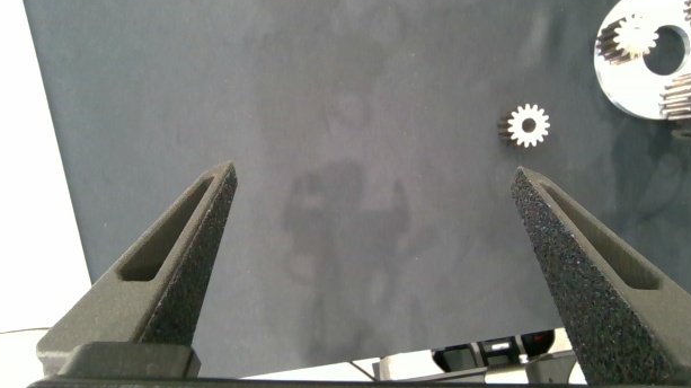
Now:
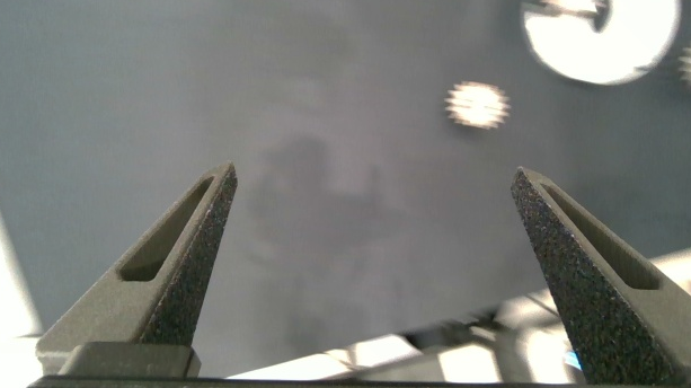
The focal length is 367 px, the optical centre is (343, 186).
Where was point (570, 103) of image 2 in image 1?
[618, 126]
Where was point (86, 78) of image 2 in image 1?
[161, 88]
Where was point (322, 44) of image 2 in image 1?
[374, 64]
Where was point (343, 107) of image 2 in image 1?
[390, 123]
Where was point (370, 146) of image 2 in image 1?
[414, 160]
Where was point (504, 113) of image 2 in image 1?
[550, 133]
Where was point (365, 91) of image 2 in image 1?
[412, 109]
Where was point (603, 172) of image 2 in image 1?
[653, 197]
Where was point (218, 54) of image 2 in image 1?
[278, 70]
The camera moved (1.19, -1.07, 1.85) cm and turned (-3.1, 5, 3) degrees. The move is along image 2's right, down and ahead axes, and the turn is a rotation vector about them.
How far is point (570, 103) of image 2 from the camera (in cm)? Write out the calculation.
Match in image 1: (618, 126)
Lens distortion: small
Without the rotation = (618, 126) rotated by (3.1, -5, -3) degrees = (570, 97)
Parallax in y = 97 - 103 = -6 px, too small to triangulate
Depth by eye ~ 39.1 cm
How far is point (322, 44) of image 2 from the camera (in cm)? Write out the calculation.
Match in image 1: (374, 64)
Lens distortion: small
Without the rotation = (374, 64) rotated by (3.1, -5, -3) degrees = (335, 41)
Parallax in x = 335 - 322 = 13 px
Pixels from centre = 335 - 343 = -8 px
Depth = (focal length * move right - pixels from centre * move ahead) / parallax = (367 * 1.19 - (-8) * 1.85) / 13 = (436.73 - (-14.8)) / 13 = 451.53 / 13 = 34.7 cm
